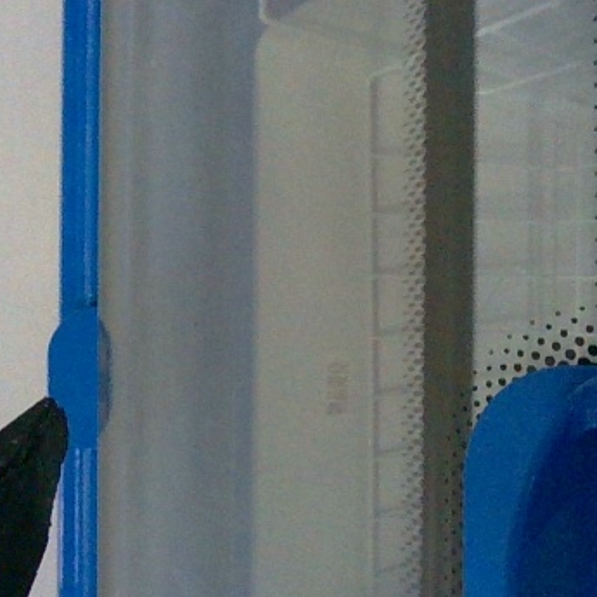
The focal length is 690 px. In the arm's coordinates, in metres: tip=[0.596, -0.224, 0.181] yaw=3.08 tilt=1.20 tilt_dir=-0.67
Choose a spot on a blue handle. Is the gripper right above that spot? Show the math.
Blue handle: pixel (563, 533)
Where the gripper would land: (463, 421)
Error right in the image ≈ 0.019 m
Error up in the image ≈ -0.013 m
Image right, in the arm's axes = (cos(yaw), sin(yaw)) = (cos(3.08), sin(3.08)) = (-0.998, 0.062)
Image up, in the arm's axes = (-sin(yaw), cos(yaw)) = (-0.062, -0.998)
Move = error right × image right + error up × image up = 0.019 × (-0.998, 0.062) + (-0.013) × (-0.062, -0.998) = (-0.018, 0.014) m
Target = tip + move = (0.596, -0.224) + (-0.018, 0.014) = (0.578, -0.210) m
Length of the move = √((-0.018)² + 0.014²) = 0.023 m
Lined up (within 0.02 m)? 0.023 ≥ 0.02, so no
